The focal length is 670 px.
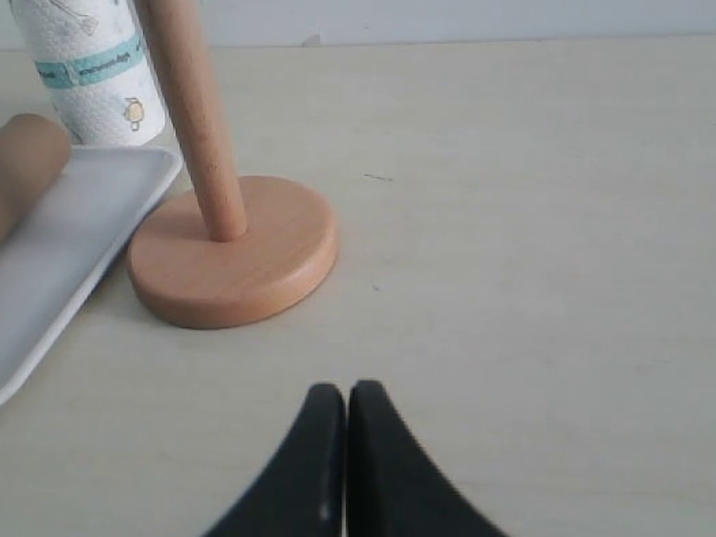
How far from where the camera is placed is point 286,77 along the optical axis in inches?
24.96

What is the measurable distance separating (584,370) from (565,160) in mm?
194

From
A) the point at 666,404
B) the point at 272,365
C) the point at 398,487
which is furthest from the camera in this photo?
the point at 272,365

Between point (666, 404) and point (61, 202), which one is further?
point (61, 202)

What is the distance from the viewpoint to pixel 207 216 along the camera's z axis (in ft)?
1.289

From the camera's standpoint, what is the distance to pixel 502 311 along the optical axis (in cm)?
36.6

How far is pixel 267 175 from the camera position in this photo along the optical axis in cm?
50.0

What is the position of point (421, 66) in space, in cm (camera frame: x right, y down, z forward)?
(5.9, -18.8, 62.1)

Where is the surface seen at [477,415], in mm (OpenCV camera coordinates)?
(55, 68, 316)

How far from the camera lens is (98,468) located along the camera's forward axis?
31.4 centimetres

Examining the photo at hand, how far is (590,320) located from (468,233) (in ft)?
0.321

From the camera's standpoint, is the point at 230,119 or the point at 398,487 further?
the point at 230,119

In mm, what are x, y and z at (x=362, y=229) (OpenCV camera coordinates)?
(3, -25, 436)

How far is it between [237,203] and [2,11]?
0.519 meters

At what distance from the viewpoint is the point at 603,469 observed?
0.947 feet

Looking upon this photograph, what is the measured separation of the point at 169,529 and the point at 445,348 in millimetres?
156

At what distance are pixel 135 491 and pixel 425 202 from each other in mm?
253

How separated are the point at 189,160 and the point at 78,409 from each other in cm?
14.1

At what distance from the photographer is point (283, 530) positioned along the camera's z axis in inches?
2.86

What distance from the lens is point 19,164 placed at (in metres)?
0.471

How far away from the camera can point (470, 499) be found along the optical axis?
0.284 meters

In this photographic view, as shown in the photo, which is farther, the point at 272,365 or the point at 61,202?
the point at 61,202

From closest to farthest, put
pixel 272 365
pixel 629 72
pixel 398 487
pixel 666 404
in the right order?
pixel 398 487
pixel 666 404
pixel 272 365
pixel 629 72
